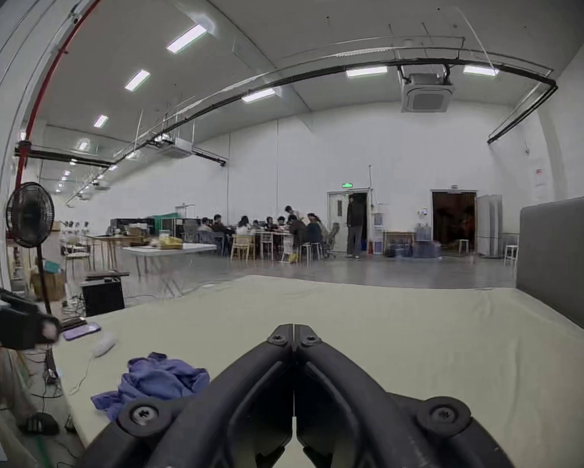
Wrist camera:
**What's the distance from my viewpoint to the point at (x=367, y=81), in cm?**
528.6 cm

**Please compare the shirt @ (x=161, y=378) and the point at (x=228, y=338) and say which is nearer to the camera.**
The shirt @ (x=161, y=378)

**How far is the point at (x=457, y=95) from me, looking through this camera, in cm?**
485.0 cm

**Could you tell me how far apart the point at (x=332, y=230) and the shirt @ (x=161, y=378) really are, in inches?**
227.3 in

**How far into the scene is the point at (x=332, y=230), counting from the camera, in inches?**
232.5 in

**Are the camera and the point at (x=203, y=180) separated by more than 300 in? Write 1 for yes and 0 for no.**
1

